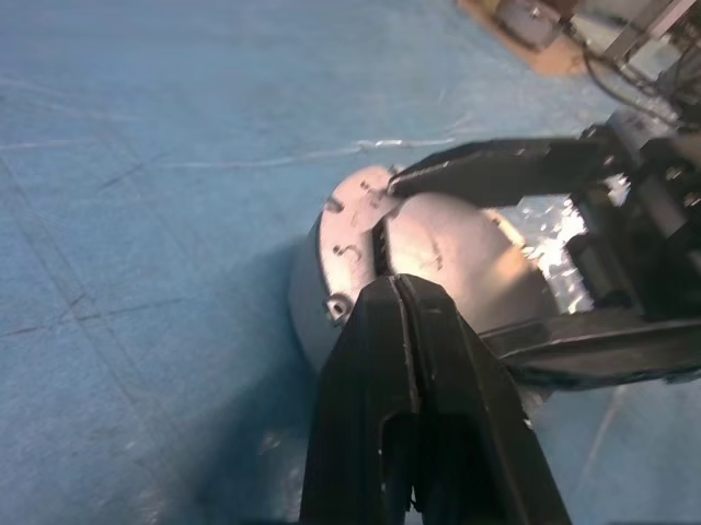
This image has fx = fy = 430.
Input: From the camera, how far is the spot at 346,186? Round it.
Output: 0.14 m
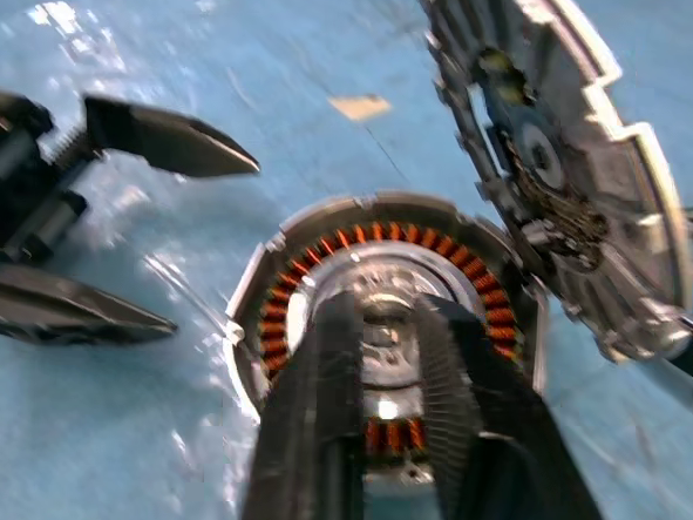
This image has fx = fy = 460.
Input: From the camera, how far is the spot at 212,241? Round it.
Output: 0.20 m
